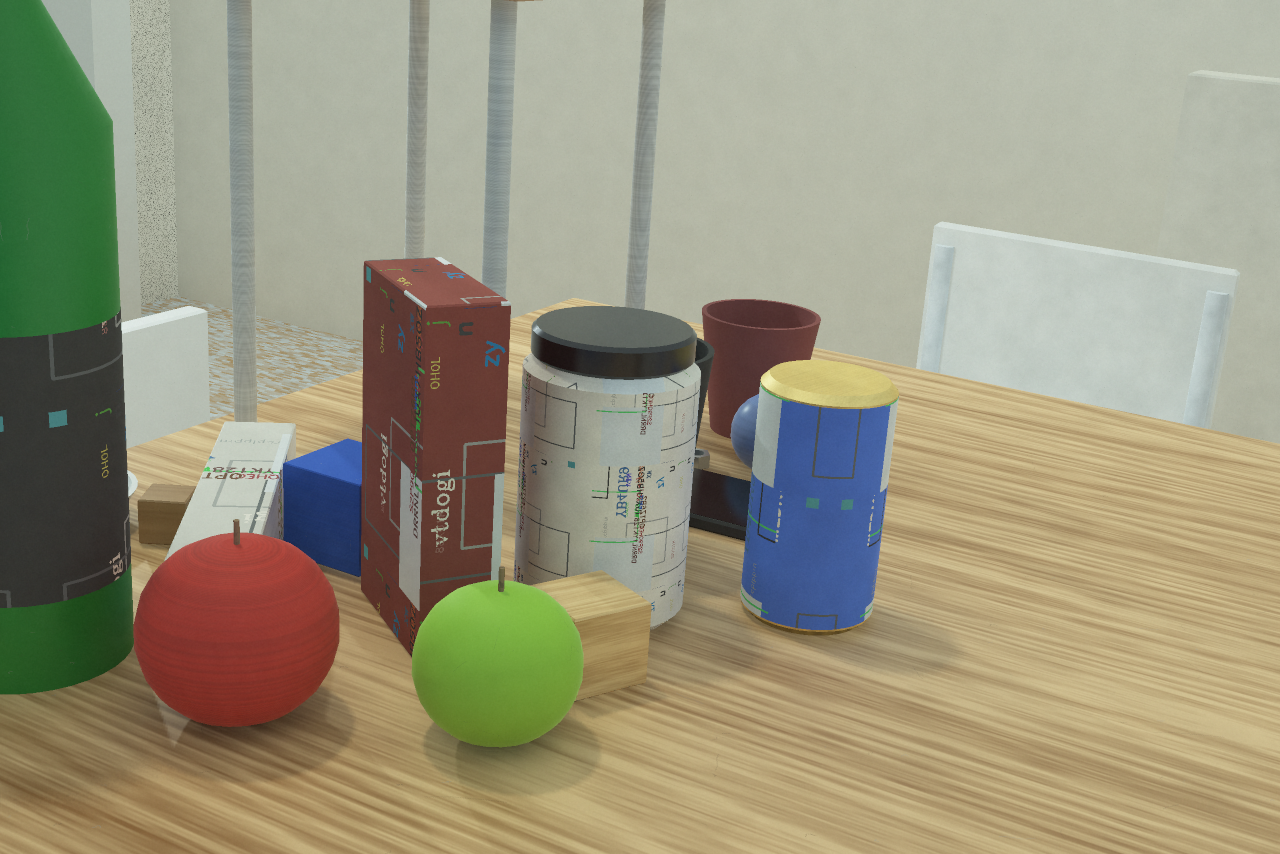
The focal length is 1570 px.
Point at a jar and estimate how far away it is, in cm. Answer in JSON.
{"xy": [608, 451], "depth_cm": 70.6}
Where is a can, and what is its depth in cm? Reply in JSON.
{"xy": [818, 495], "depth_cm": 73.3}
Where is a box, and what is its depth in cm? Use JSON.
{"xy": [430, 436], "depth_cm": 67.0}
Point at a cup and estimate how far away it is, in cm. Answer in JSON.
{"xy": [751, 349], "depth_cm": 99.8}
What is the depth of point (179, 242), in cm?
480.3
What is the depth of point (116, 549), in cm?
67.3
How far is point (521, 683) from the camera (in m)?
0.611
